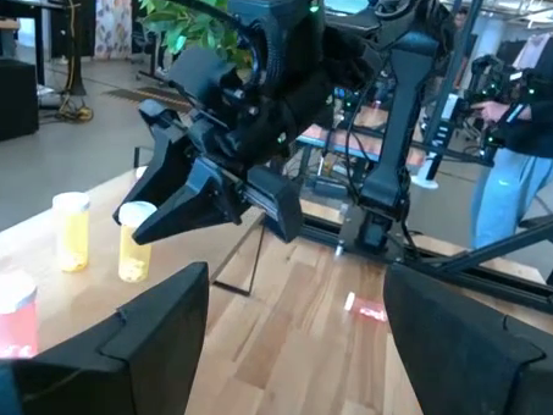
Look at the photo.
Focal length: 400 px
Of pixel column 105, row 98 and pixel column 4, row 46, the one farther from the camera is pixel column 105, row 98.
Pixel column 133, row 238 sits 0.30 metres from the camera.
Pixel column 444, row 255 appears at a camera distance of 0.77 metres.
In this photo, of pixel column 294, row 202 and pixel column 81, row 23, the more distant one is pixel column 81, row 23.
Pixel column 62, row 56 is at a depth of 4.55 metres.
